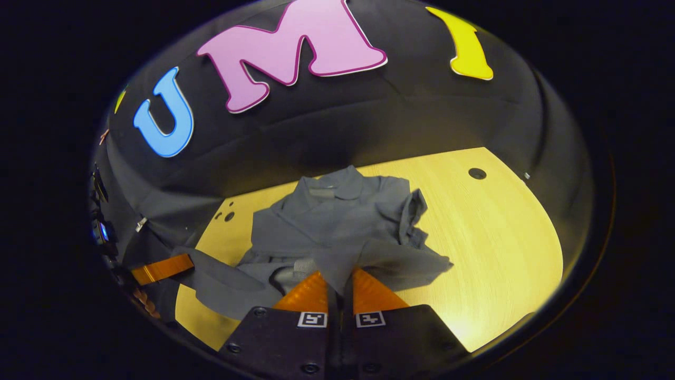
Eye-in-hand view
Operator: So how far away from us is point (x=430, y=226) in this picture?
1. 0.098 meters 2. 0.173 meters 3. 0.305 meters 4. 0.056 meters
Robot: 3
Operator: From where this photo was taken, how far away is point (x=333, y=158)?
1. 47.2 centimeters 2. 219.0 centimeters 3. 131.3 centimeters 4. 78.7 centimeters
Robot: 1
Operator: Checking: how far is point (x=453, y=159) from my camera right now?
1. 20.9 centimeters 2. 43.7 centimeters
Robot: 2
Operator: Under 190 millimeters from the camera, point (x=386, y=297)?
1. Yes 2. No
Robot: 1
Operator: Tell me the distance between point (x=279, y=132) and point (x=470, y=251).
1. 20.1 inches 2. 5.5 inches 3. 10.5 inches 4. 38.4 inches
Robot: 1
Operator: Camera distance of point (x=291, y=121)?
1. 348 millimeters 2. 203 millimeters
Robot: 1
